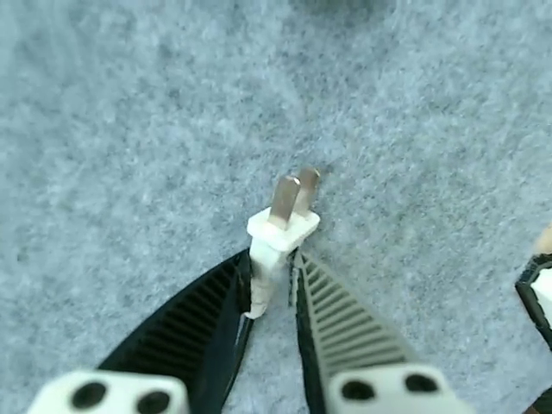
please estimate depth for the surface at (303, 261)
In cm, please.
roughly 11.9cm
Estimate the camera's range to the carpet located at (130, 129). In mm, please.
roughly 100mm
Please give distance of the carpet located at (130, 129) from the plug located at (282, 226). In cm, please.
roughly 4.8cm
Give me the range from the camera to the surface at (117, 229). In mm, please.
roughly 111mm
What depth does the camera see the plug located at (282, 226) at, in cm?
roughly 11.3cm
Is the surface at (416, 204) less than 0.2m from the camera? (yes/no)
yes
